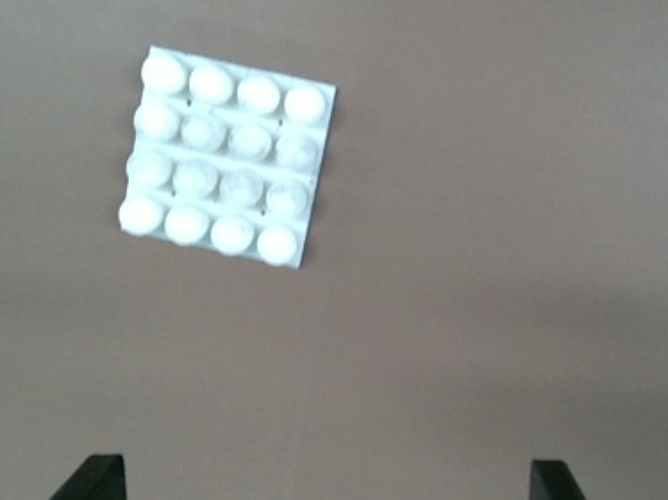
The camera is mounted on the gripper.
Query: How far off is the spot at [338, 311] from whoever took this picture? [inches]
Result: about 19.6 inches
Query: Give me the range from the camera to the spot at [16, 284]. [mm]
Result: about 512 millimeters
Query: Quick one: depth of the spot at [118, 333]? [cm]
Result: about 51.4 centimeters
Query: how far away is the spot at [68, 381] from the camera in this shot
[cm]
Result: about 52.4 centimeters
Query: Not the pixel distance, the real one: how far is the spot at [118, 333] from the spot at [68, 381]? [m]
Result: about 0.054 meters
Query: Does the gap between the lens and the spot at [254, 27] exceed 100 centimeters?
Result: no
